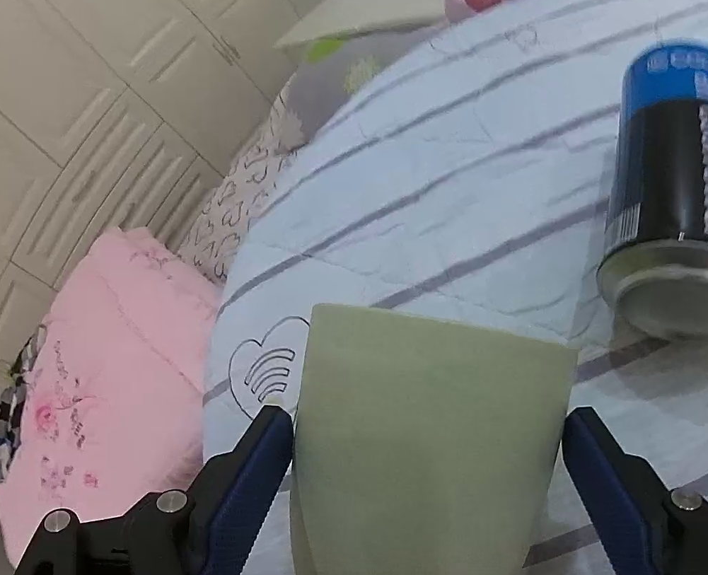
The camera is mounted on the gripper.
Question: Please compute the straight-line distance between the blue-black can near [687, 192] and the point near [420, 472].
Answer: Approximately 10.9 centimeters.

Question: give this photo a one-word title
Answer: gripping

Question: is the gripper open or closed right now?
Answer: it's open partway, with its fingers on either side of a pale green object.

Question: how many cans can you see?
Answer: there is one can.

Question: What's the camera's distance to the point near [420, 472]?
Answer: Approximately 10.0 centimeters.

